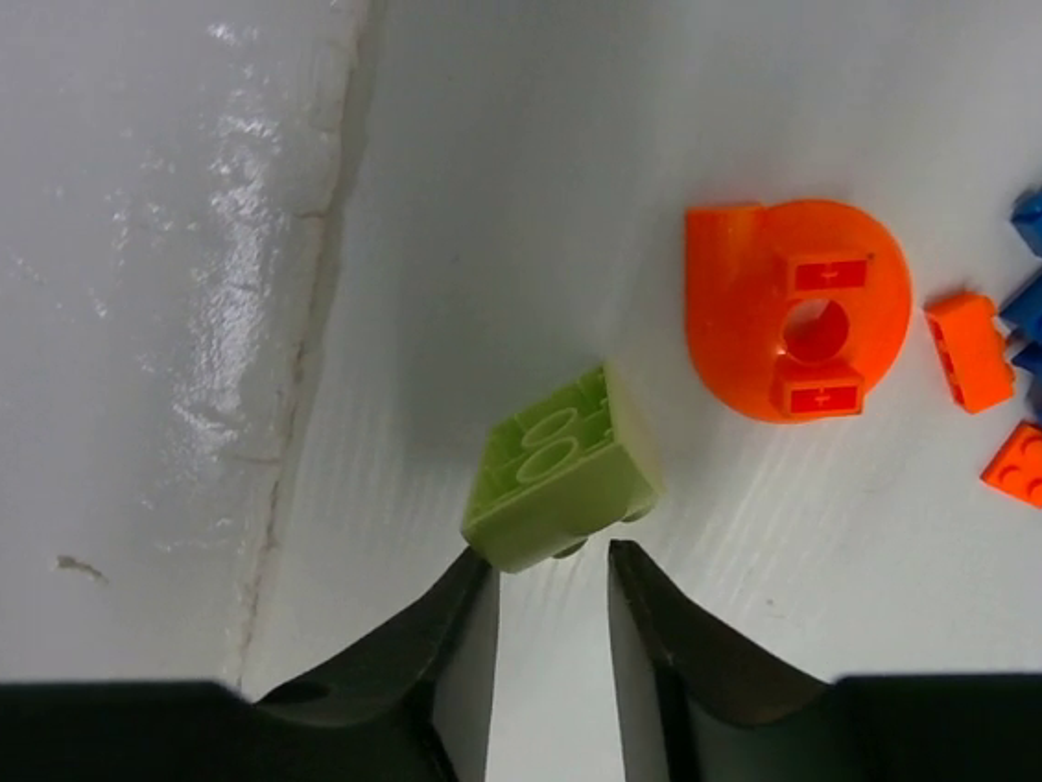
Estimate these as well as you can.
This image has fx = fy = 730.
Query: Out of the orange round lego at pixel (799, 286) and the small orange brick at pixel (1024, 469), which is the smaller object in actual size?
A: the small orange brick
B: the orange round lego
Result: A
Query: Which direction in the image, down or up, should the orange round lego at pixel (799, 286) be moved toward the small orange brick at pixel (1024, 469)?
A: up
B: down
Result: B
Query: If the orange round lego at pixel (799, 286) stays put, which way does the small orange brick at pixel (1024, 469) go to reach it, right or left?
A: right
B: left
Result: B
